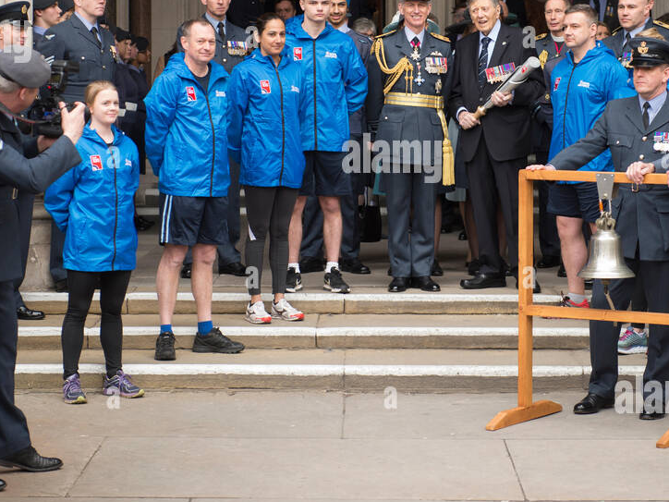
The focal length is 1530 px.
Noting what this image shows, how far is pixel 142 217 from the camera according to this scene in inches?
477

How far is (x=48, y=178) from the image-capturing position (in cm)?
597

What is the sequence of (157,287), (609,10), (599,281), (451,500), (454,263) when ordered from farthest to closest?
(609,10)
(454,263)
(157,287)
(599,281)
(451,500)

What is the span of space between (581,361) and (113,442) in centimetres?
272

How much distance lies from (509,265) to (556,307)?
9.58 feet

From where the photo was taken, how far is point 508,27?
9.68 metres

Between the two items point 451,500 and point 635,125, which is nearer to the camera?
point 451,500

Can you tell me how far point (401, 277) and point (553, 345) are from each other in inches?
46.6

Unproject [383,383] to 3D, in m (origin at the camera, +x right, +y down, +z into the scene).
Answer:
(0.26, 0.69, 8.01)

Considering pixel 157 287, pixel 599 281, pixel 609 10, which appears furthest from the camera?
pixel 609 10

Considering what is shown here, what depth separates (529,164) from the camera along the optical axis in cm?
1006

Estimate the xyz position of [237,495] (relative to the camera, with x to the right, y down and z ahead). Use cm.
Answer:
(-38, 95, 603)

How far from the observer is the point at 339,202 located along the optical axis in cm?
981

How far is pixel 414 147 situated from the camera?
9488 millimetres

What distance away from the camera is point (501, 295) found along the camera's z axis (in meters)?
9.32

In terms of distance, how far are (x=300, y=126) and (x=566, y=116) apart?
5.24ft

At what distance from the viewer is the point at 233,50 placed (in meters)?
10.3

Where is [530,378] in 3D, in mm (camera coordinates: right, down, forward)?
(933, 606, 7282)

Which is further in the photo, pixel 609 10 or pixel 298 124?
pixel 609 10

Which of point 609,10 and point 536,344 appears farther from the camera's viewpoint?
point 609,10

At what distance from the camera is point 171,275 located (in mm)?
8211

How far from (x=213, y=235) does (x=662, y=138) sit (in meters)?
2.48

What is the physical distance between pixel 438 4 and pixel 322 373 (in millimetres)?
7423
